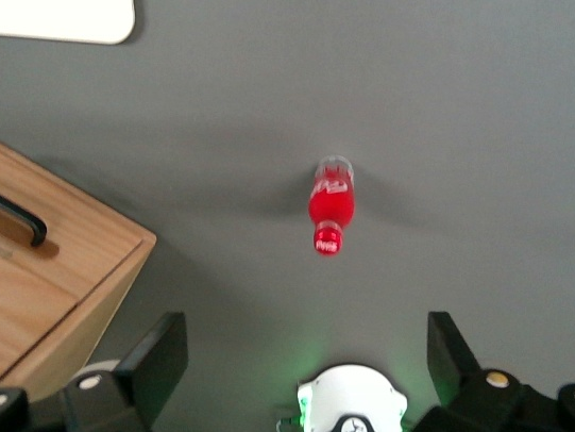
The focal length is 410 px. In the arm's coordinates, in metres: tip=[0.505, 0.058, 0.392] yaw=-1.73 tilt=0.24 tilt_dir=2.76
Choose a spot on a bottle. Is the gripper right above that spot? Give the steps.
Bottle: at (331, 200)
Where the gripper would land: (337, 110)
Gap right in the image: about -0.004 m
Gap up in the image: about -0.071 m
Image right, in the arm's axes = (cos(yaw), sin(yaw)) = (cos(-1.73), sin(-1.73)) = (-0.159, -0.987)
Image up, in the arm's axes = (-sin(yaw), cos(yaw)) = (0.987, -0.159)
Move = gap right * image right + gap up * image up = -0.004 * (-0.159, -0.987) + (-0.071) * (0.987, -0.159) = (-0.069, 0.015) m
New position = tip + move = (0.505, 0.058) + (-0.069, 0.015) = (0.436, 0.073) m
Length of the move = sqrt((-0.069)^2 + 0.015^2) = 0.071 m
Lined up (within 0.02 m)? 0.071 >= 0.02, so no
